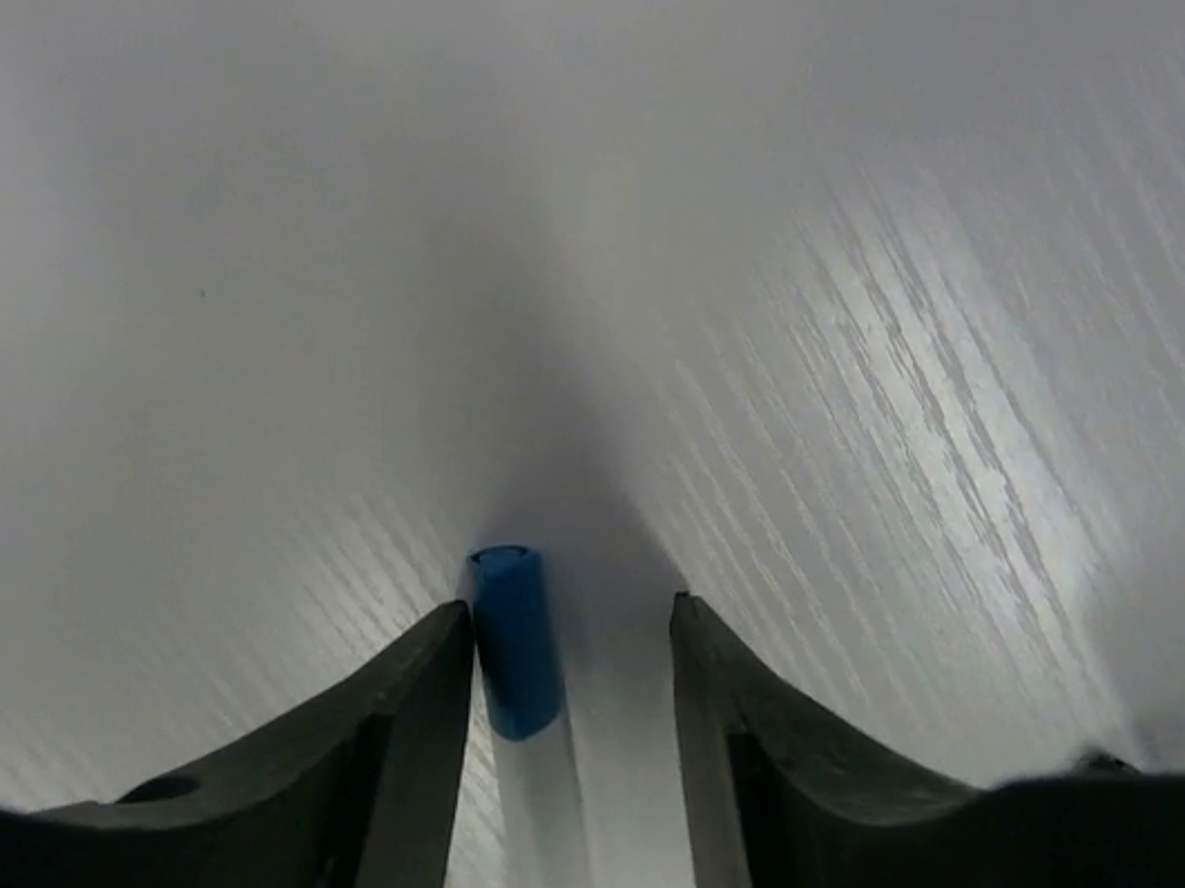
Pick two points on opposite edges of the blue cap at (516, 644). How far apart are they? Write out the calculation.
Real span ≈ 3.3 cm
Endpoints: (501, 548), (532, 735)
Span in the image = √((532 − 501)² + (735 − 548)²) = 190 px
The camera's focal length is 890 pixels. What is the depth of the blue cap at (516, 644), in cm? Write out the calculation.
Distance from the camera = focal length × real span / span in the image = 890 × 3.3 / 190 = 15.5 cm
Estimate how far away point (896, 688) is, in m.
0.150
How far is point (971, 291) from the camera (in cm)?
13.2
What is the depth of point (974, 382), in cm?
13.6
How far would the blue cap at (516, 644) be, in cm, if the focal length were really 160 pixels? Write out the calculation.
Distance from the camera = focal length × real span / span in the image = 160 × 3.3 / 190 = 2.8 cm
